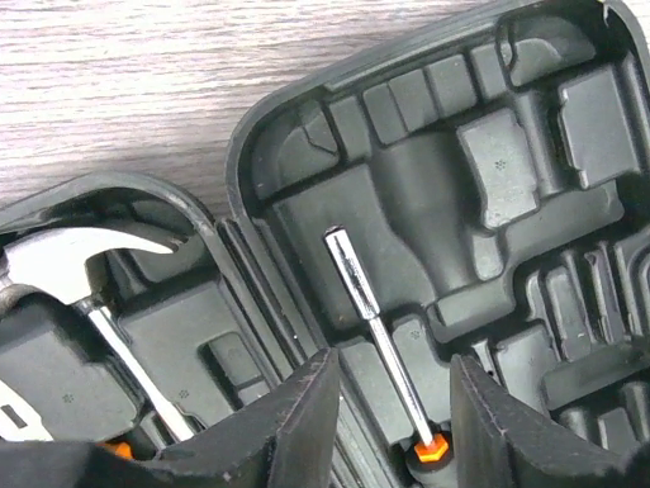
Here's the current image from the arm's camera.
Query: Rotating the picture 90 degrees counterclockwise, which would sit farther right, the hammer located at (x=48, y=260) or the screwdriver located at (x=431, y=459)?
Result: The screwdriver
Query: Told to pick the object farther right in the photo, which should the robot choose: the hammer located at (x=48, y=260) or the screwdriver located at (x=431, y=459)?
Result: The screwdriver
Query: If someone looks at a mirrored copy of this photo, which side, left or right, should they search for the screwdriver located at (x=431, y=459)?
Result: Left
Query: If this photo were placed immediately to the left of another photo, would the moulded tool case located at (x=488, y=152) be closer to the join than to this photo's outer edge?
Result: Yes
